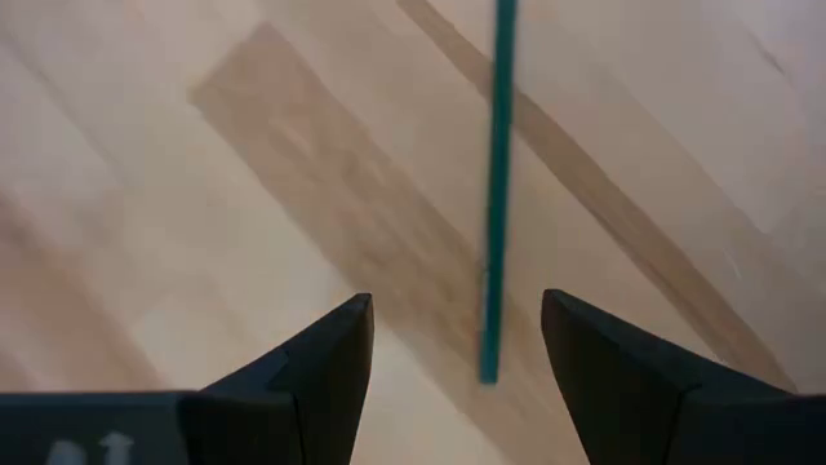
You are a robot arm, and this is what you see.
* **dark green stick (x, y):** (493,194)
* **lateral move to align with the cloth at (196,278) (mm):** Not visible.
